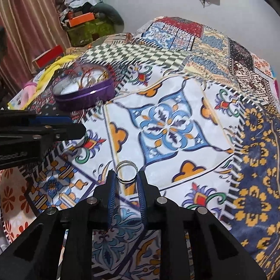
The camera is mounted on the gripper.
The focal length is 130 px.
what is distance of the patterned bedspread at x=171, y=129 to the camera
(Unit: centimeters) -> Roughly 16.3 cm.
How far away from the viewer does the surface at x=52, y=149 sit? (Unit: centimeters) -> Roughly 14.0 cm.
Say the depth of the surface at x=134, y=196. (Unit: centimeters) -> Depth: 11.7 cm.
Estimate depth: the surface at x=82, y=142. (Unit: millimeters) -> Somewhere near 152 mm.
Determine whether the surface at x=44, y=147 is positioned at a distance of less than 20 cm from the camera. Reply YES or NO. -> YES
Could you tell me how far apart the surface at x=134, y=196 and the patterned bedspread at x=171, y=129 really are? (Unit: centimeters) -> It's about 9.2 cm.
